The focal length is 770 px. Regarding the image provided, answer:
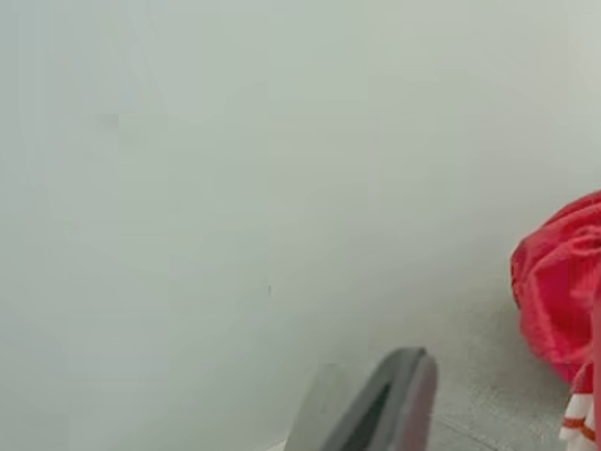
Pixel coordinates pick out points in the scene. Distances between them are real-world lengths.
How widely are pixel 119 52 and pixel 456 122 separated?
398 millimetres

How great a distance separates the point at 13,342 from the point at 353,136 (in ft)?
1.141

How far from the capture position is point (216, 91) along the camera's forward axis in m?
0.687

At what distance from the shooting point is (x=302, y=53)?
0.731m

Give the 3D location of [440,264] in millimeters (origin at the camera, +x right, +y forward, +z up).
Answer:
(168, 948, -47)

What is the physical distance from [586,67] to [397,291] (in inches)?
17.47

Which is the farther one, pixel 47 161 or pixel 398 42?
pixel 398 42

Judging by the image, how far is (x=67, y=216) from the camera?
0.634 m

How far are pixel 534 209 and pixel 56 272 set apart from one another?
655 millimetres

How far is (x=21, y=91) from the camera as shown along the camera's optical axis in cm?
59.2

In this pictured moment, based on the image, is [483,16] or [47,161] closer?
[47,161]

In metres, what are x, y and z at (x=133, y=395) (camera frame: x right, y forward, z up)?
(-0.136, 0.710, -0.146)

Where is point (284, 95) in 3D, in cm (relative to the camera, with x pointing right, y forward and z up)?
(-1.0, 73.2, 11.3)

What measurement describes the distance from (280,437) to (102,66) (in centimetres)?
41.4

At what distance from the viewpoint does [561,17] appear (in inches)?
38.50

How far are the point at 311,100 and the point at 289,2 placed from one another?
0.088 meters

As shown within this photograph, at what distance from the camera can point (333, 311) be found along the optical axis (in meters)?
0.845

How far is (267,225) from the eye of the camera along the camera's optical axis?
0.759 m

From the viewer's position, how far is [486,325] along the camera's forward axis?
1.751ft

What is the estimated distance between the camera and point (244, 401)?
79.5 cm
